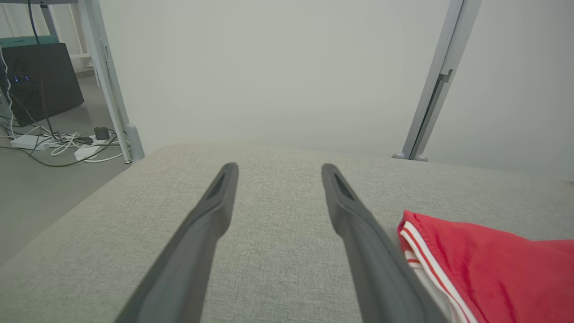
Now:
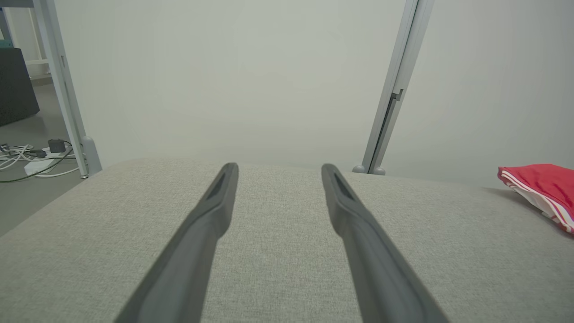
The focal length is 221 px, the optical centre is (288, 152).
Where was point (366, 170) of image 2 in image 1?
[406, 157]
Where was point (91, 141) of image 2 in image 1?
[134, 128]
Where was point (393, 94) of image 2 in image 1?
[440, 75]
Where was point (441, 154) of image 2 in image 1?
[492, 141]
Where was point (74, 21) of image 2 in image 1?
[115, 12]
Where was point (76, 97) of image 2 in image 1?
[120, 86]
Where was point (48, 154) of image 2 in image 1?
[94, 141]
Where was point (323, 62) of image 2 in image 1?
[363, 41]
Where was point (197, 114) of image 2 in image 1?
[233, 100]
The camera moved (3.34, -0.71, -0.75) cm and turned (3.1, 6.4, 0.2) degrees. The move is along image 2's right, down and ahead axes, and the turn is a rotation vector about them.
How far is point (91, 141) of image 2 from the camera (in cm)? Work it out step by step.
In image 1: (134, 128)
Lens distortion: too large to triangulate
Depth by eye ≈ 78.8 cm
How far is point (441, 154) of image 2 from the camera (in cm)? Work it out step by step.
In image 1: (492, 141)
Lens distortion: too large to triangulate
Depth by eye ≈ 74.1 cm
